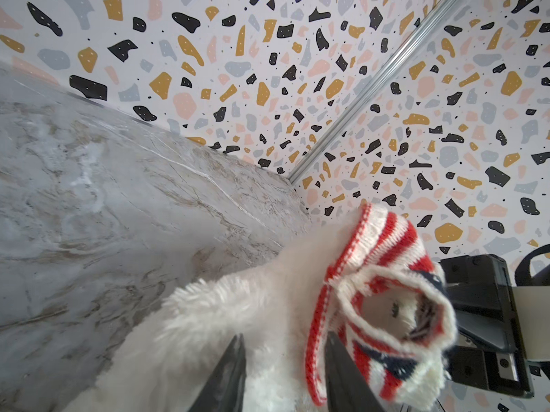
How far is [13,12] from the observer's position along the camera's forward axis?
372 mm

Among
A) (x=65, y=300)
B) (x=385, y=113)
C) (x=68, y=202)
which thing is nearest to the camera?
(x=65, y=300)

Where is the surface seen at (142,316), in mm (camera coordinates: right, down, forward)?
(-155, 121, 273)

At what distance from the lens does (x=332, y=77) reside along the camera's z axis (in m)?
0.720

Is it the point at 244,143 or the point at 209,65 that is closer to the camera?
the point at 209,65

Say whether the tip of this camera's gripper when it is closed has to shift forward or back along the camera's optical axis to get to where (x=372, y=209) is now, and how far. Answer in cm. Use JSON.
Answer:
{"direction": "forward", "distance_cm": 3.9}

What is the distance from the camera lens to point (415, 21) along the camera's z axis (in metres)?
0.712

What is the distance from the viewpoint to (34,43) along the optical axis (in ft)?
1.318

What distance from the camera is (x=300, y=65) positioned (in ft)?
2.109

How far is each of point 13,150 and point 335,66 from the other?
71.4cm

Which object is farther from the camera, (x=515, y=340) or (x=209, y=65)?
(x=209, y=65)

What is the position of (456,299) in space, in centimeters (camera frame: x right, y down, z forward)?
(14.0, 6.8, 16.9)

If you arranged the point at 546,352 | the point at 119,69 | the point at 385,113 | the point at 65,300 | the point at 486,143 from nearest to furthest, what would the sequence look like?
the point at 546,352 → the point at 65,300 → the point at 119,69 → the point at 486,143 → the point at 385,113

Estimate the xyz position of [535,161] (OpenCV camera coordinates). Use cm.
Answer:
(67.6, -10.8, 57.6)

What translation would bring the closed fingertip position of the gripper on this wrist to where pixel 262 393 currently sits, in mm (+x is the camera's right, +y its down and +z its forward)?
(-9, 25, 11)

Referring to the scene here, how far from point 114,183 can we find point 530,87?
3.257 feet

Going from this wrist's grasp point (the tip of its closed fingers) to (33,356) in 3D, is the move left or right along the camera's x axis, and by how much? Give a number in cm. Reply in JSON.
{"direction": "left", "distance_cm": 20.8}

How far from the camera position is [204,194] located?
1.639 ft

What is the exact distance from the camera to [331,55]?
665 mm

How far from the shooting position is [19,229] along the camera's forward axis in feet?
0.834

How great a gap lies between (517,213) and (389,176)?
0.331 metres

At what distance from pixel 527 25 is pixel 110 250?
3.537 feet

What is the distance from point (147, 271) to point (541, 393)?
2.907 feet

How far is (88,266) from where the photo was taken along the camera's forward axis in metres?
0.271

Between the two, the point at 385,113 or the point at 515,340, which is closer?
the point at 515,340

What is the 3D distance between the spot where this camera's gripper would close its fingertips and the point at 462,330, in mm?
158

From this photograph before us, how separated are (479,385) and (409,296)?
0.145 metres
